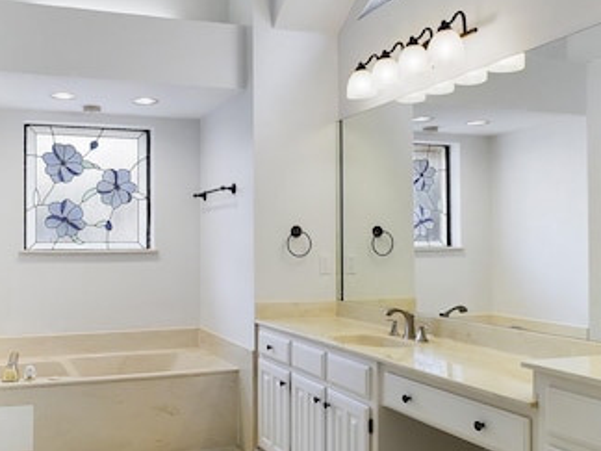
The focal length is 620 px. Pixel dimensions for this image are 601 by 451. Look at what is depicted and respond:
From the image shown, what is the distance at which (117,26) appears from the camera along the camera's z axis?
3375 mm

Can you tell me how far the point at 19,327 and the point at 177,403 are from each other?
4.31 ft

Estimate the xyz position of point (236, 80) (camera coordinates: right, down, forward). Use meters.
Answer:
(-0.39, -0.86, 3.65)

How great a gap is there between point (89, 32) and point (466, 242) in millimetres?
2253

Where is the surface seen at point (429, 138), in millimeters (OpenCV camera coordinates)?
(598, -419, 3125)

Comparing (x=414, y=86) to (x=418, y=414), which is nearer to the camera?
(x=418, y=414)

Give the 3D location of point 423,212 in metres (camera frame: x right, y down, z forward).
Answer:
(0.58, -0.06, 3.16)

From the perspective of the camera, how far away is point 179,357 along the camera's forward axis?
14.0 feet

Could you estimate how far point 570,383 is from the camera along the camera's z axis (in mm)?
1741

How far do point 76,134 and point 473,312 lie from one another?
2.92 m

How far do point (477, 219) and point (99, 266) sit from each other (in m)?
2.61

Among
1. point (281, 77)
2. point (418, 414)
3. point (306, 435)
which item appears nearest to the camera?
point (418, 414)

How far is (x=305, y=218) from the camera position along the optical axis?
367 cm

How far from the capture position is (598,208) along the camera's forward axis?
242 centimetres

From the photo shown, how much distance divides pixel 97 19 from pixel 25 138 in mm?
1212

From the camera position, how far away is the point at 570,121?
252 centimetres

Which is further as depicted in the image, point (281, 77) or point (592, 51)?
point (281, 77)

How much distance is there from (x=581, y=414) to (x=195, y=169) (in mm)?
3350

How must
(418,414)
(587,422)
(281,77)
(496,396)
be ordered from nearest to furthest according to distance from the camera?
(587,422) < (496,396) < (418,414) < (281,77)

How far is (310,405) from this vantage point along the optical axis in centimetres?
304

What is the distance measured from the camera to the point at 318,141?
12.2 ft

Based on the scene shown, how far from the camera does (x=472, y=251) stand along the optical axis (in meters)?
2.99
